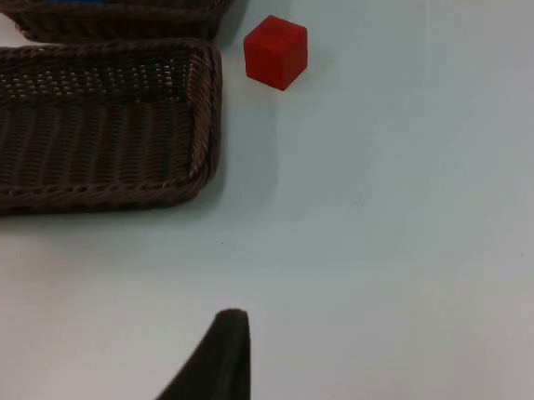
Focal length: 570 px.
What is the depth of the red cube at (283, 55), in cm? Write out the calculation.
Actual size ≈ 7.3 cm
Opposite edges: (243, 41), (307, 63)
Size in pixels = √((307 - 243)² + (63 - 41)²) = 68 px
Depth = focal length · actual size / size in pixels = 570 · 7.3 / 68 = 61.2 cm
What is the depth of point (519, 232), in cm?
46.4
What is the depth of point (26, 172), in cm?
51.6
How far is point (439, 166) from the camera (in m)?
0.515
